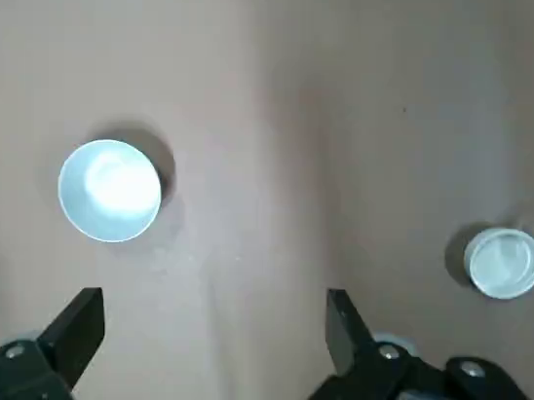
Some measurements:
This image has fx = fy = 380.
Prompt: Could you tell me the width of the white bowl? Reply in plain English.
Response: Looks like 0.118m.

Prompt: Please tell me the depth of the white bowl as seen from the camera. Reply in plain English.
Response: Looks like 0.469m.

